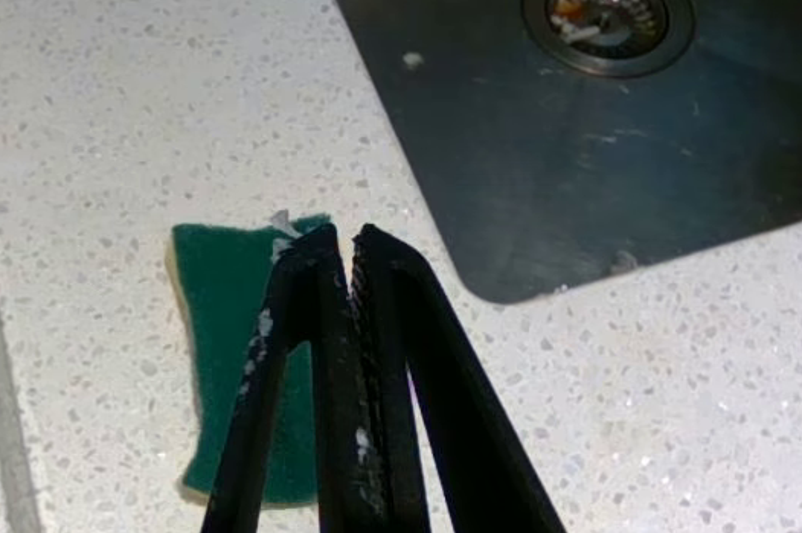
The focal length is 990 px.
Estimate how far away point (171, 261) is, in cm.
33.9
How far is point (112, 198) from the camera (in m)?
0.35
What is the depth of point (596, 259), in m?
0.59
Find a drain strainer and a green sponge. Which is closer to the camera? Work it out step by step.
Drain strainer: pixel (609, 11), depth: about 68.3 cm
Green sponge: pixel (223, 255), depth: about 33.7 cm
Compare the depths: 33.7 < 68.3
Closer to the camera: green sponge
